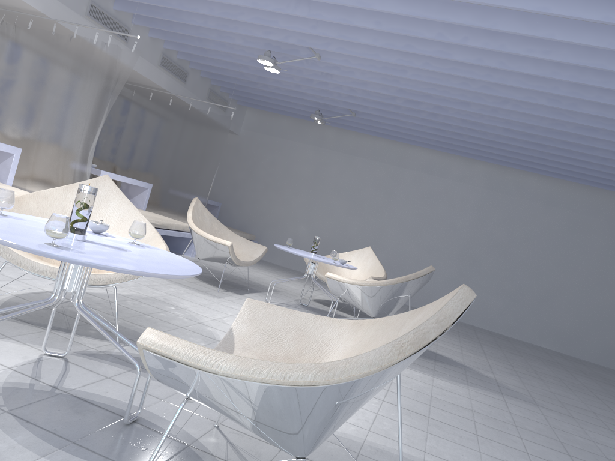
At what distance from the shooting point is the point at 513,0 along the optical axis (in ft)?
10.9

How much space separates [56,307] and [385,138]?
24.2ft

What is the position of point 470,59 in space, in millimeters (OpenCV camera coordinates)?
(1344, -1408, 4389)

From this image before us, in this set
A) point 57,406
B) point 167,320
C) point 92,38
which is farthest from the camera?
point 92,38

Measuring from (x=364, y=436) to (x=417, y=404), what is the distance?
81 centimetres

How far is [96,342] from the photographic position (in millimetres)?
2481

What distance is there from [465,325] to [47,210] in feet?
21.4

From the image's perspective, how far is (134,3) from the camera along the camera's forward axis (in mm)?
5645

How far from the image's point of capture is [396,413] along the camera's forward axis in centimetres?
270

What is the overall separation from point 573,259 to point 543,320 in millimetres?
1020

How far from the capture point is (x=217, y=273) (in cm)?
596

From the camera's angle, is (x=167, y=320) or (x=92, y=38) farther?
(x=92, y=38)

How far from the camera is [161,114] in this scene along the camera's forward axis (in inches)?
277

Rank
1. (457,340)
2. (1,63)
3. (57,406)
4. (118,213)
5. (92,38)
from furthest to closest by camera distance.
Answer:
(457,340) > (92,38) > (1,63) > (118,213) > (57,406)

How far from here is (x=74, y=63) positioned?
4779 mm

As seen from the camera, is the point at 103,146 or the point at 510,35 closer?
the point at 510,35

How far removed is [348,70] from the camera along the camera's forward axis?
18.8 feet

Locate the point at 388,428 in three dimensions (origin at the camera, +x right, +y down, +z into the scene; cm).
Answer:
(37, 91, 245)

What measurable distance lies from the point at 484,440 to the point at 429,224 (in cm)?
613

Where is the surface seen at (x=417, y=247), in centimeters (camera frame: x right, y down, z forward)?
(178, 27, 862)

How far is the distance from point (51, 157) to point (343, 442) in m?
3.91

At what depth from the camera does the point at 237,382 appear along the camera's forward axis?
1.15 m

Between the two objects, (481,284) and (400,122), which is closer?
(400,122)
